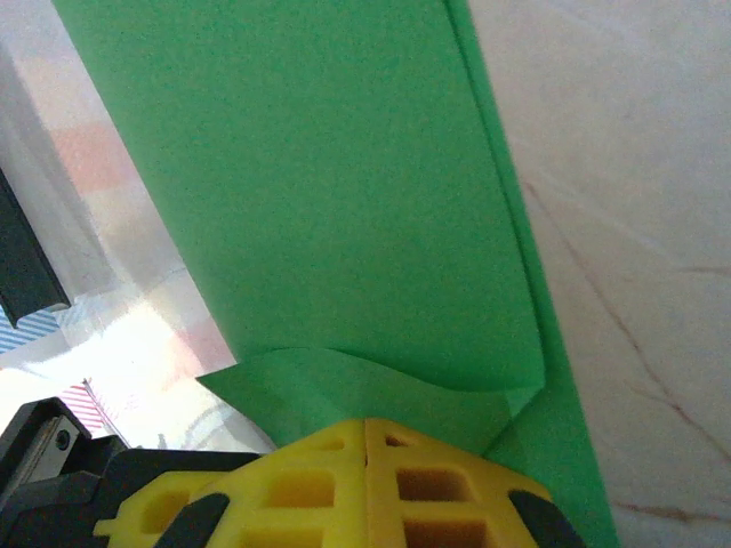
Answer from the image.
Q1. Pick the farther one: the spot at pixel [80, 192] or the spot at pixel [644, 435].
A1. The spot at pixel [80, 192]

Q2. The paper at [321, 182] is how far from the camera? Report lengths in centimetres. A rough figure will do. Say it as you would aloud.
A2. Seven centimetres

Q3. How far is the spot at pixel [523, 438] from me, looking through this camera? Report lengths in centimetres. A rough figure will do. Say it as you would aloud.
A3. Six centimetres

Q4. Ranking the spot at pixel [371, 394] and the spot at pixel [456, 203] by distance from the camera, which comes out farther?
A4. The spot at pixel [371, 394]

